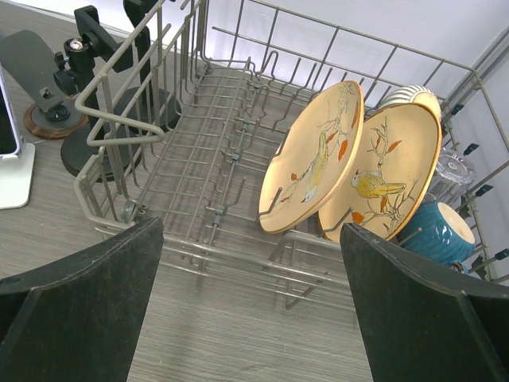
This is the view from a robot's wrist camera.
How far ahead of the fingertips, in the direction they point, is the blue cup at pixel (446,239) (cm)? It's 10.7 cm.
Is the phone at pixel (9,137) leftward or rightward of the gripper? Left!
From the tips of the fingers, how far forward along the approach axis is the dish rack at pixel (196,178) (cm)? The dish rack at pixel (196,178): 23.5 cm.
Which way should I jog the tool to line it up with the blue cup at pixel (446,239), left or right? Right, that's it.
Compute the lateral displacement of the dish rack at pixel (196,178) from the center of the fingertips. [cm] 8.8 cm to the left, approximately.
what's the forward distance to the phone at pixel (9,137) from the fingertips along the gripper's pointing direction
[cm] Around 19.9 cm to go.
